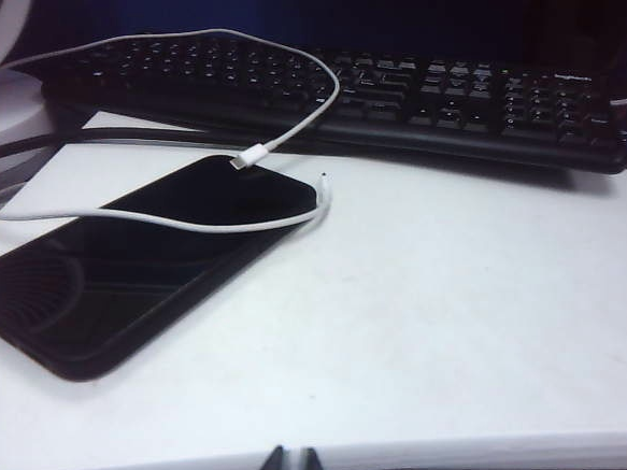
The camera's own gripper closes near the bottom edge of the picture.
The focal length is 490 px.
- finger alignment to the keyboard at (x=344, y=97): Right: 0.8 centimeters, up: 0.7 centimeters.
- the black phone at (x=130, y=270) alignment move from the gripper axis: Left: 8.7 centimeters, down: 3.2 centimeters.
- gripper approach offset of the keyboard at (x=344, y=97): 32.0 centimeters.
